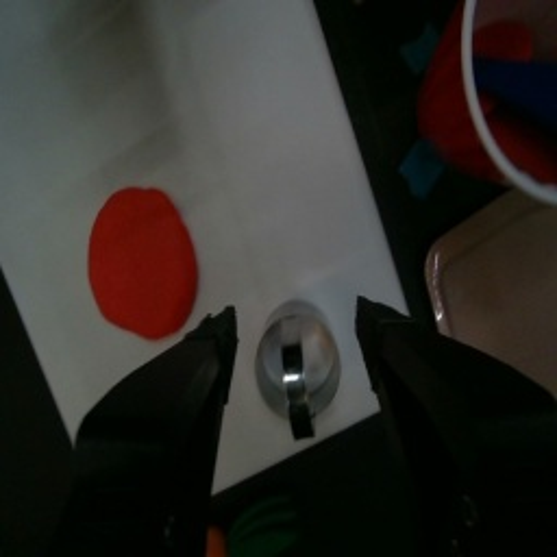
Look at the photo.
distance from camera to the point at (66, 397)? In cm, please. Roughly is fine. 28 cm.
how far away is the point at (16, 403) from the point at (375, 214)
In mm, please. 318 mm.
